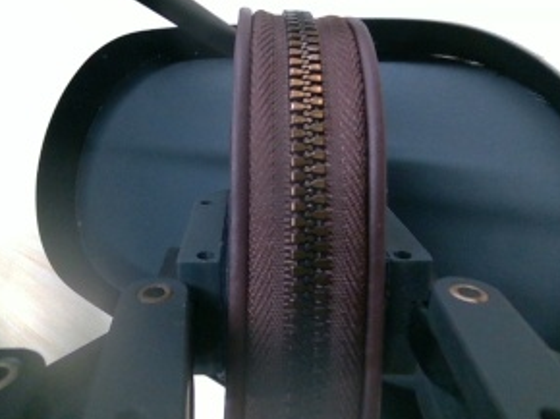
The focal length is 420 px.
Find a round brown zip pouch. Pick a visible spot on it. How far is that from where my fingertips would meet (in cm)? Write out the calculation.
Where the fingertips would meet: at (281, 232), depth ≈ 11.2 cm
Round brown zip pouch: at (308, 197), depth ≈ 7.1 cm
Ahead = object depth - fingertip depth = 7.1 - 11.2 = -4.1 cm
Right of the fingertips ≈ 0.1 cm
Down from the fingertips ≈ -0.9 cm
Straight-line distance = √(ahead² + right² + down²) = √((-4.1)² + 0.1² + (-0.9)²) = 4.2 cm
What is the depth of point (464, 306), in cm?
6.8
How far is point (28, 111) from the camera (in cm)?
35.2
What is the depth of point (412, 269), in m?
0.078
